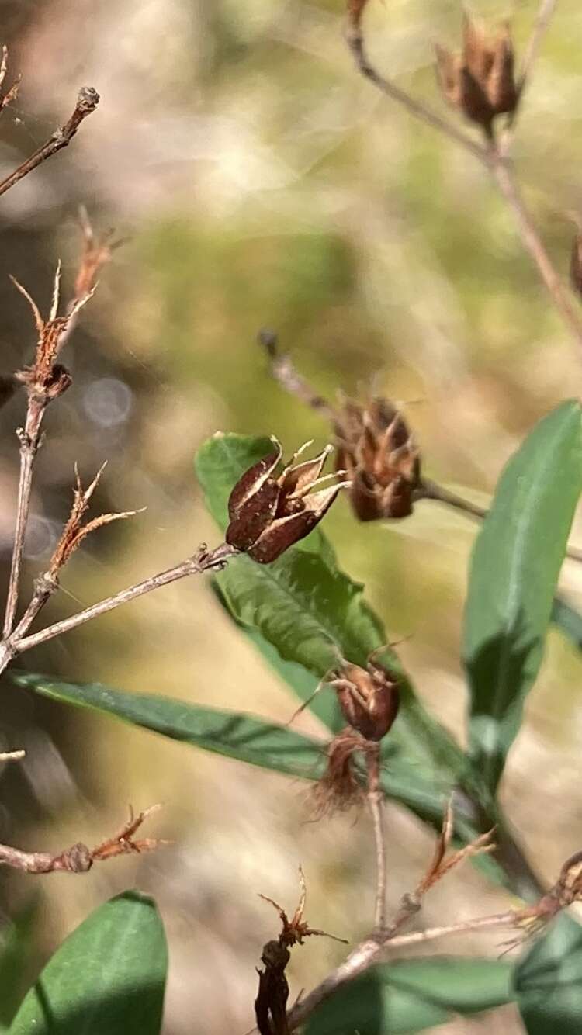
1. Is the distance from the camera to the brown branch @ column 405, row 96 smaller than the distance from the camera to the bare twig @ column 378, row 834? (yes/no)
No.
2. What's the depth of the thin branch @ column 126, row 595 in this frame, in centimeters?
The depth is 9.0 cm.
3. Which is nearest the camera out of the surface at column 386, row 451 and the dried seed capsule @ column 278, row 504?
The dried seed capsule @ column 278, row 504.
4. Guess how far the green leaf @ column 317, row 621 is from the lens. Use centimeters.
That's 11.1 cm.
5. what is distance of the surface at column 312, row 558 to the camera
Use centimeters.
It's 11.0 cm away.
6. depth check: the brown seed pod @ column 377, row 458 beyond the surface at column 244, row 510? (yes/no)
Yes.
